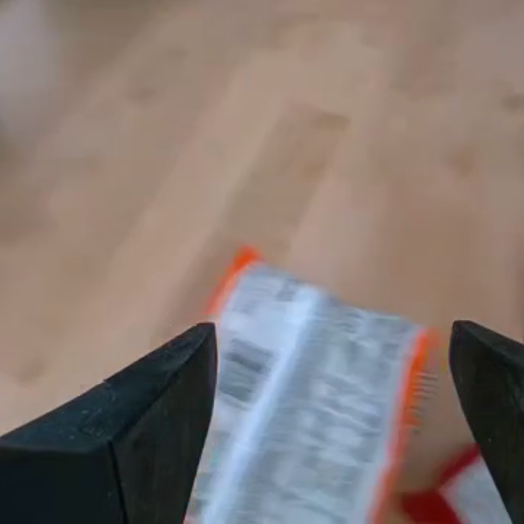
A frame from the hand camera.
Q1. Straight-line distance, gripper fingertips to the orange-white packet at pixel (312, 386)? I need it in mm.
A1. 105

